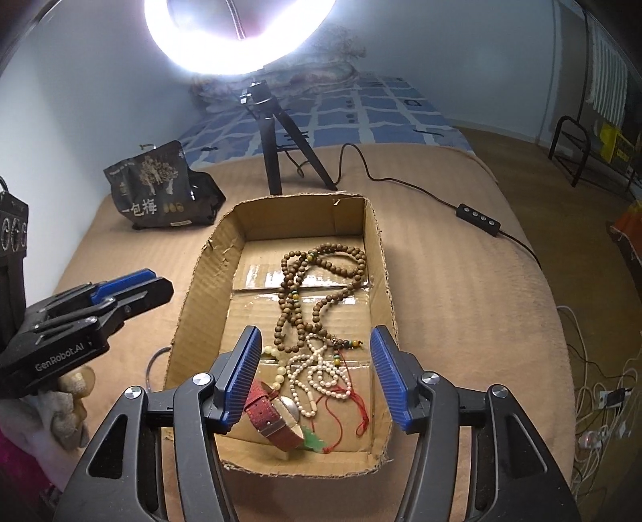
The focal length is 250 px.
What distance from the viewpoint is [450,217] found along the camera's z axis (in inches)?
12.06

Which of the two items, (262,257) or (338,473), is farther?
(262,257)

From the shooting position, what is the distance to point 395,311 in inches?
9.39

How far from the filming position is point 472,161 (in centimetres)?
39.8

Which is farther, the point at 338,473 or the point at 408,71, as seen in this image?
the point at 408,71

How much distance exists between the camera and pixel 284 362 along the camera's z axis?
0.217 metres

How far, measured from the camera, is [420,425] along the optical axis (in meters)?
0.062

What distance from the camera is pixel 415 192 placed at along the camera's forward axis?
347 mm

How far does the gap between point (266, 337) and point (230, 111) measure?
1017 mm

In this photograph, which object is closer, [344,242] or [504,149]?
[344,242]

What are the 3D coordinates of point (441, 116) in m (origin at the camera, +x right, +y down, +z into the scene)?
(0.393, -0.474, 0.597)

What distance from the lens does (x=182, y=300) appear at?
28.4 cm

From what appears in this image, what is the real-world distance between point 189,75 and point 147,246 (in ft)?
3.038

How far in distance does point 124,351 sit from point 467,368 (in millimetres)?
407

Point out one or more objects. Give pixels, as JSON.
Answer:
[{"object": "white bead strand", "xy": [321, 371]}]

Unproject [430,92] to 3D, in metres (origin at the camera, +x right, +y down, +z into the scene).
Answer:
(0.695, -1.059, 1.106)

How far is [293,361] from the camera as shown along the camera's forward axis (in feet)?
0.710

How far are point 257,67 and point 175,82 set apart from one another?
3.044 feet
